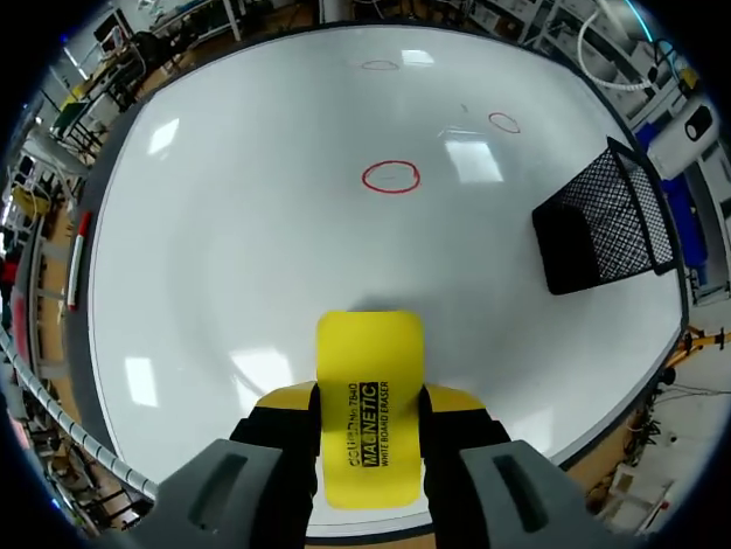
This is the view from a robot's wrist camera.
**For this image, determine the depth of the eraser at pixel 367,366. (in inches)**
I'd say 3.8 inches.

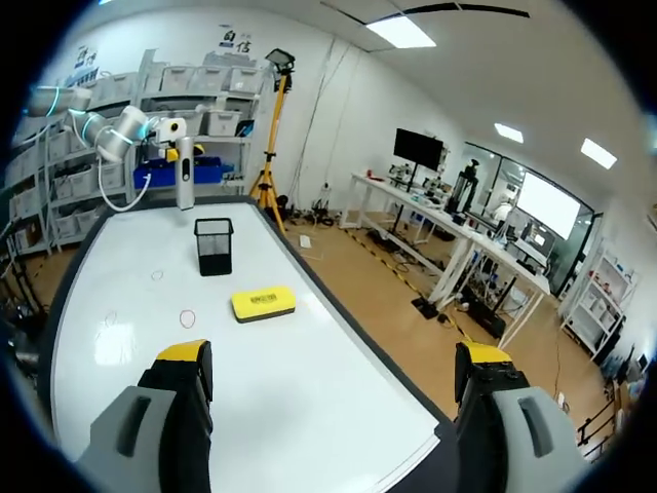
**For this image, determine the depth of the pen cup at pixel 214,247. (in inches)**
I'd say 14.5 inches.

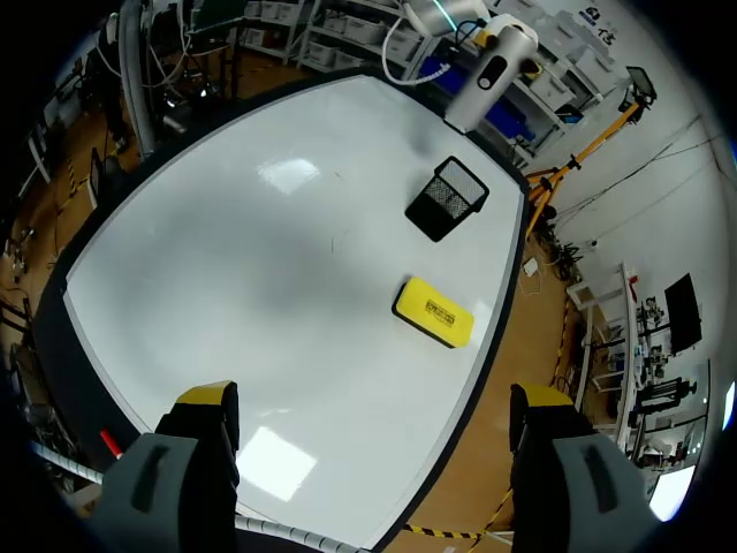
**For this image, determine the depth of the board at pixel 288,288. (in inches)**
I'd say 10.5 inches.

